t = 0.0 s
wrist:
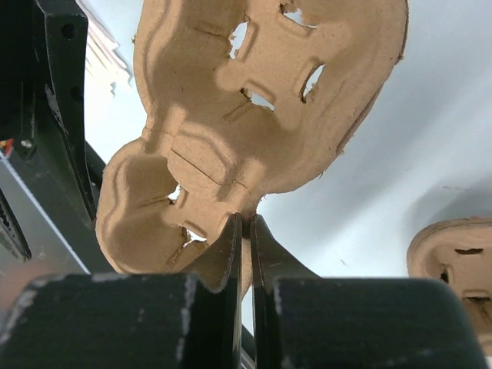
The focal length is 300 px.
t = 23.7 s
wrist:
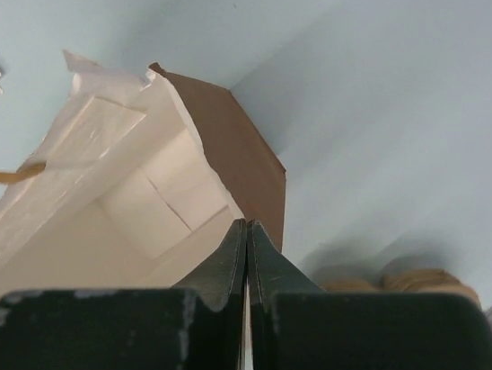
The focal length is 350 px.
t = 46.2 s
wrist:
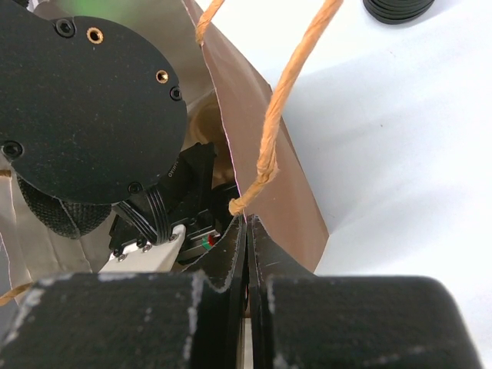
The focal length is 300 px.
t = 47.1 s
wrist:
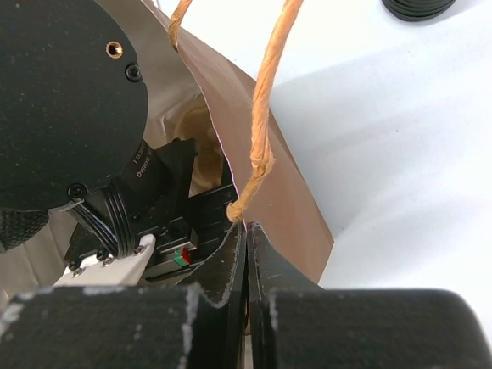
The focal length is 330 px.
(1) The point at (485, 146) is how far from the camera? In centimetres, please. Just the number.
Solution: 36.2
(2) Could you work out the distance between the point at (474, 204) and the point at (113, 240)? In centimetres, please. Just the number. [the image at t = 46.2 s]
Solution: 38.2
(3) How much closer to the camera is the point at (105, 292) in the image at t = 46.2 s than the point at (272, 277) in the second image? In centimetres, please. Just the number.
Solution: 5.1
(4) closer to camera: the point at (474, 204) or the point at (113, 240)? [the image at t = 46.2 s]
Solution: point at (113, 240)
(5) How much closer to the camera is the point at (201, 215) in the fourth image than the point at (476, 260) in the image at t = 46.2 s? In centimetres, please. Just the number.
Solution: 15.4
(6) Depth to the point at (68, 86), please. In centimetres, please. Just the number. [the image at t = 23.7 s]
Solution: 39.6
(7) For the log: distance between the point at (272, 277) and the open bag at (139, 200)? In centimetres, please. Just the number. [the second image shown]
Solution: 36.1
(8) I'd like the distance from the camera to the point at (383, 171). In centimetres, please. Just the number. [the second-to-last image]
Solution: 37.3
